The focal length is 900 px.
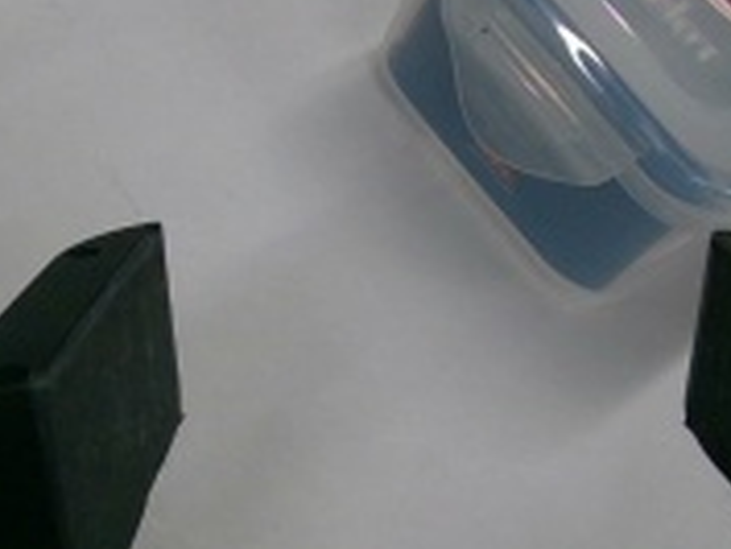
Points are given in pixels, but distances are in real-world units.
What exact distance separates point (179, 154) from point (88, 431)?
0.358 feet

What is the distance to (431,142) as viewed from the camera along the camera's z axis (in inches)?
8.34

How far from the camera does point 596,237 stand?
0.186 m

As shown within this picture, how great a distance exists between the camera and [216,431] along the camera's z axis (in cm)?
15.6

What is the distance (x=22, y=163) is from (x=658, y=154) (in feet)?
0.384

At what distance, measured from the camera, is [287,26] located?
0.213m

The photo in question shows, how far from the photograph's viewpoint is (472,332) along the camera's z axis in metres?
0.188

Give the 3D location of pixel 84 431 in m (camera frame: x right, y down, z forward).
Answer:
(-0.025, 0.014, 0.081)

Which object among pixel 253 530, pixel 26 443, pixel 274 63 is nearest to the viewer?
pixel 26 443

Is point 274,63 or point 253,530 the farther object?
point 274,63

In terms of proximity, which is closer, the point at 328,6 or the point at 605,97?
the point at 605,97

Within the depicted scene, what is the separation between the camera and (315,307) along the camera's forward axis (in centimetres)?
17.7

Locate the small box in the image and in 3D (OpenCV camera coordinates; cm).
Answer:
[671, 39], at (6.1, -4.7, 17.9)

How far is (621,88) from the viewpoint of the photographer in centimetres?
16.6

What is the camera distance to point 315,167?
195mm

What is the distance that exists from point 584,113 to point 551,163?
0.054ft

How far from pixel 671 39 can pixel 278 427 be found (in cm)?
10.8

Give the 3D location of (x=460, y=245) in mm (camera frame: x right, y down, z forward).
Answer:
(21, -6, 199)
